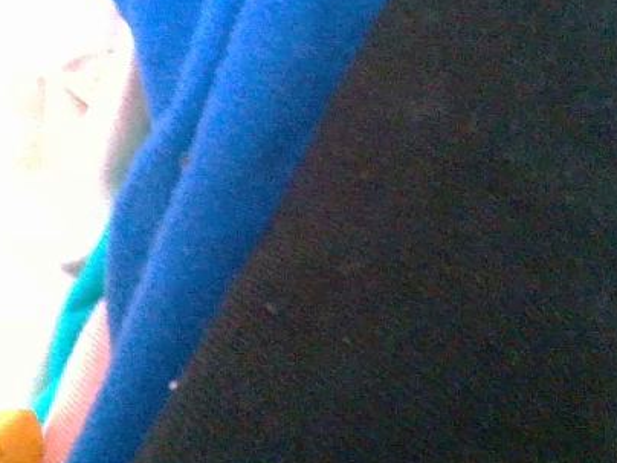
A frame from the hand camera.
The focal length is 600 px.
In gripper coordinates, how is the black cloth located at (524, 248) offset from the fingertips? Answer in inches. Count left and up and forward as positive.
(-1.0, 1.5, -0.3)
